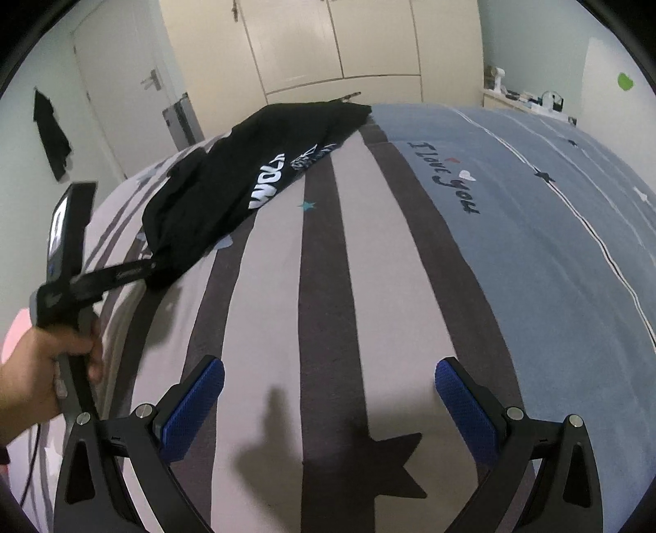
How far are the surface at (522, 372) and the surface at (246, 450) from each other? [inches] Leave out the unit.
7.3
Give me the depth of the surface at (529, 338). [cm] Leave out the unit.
13.6
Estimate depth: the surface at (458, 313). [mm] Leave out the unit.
161
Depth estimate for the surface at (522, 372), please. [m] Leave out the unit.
0.124
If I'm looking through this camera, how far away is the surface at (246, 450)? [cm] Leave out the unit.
12.6
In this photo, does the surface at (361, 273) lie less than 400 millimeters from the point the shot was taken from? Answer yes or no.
Yes
